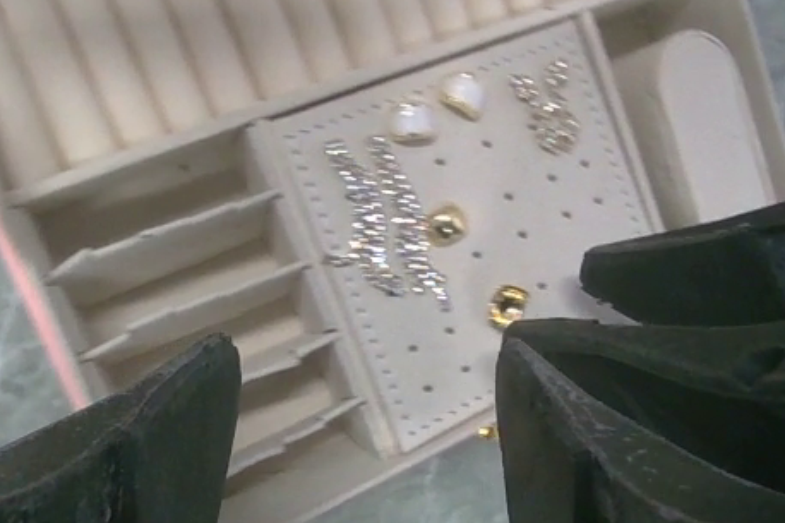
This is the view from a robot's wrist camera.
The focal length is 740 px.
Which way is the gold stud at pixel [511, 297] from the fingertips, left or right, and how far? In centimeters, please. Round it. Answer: right: 4
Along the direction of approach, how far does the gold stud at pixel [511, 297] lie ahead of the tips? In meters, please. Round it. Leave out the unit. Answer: 0.05
